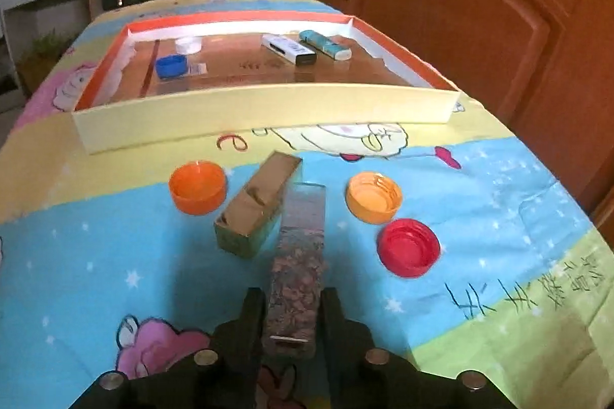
What's the range from the camera to the orange cap @ <196, 185>?
15.9cm
Estimate the distance from the camera to the blue cap @ <168, 66>.
24.2cm
How wide is the orange cap @ <196, 185>, for grasping purposes?
3.0cm
Give the 3D distance separating the blue cap @ <168, 66> and the orange cap @ <196, 185>.
15.7cm
Where along the depth axis is the red cap @ <408, 247>, counting from the camera?
15.2cm
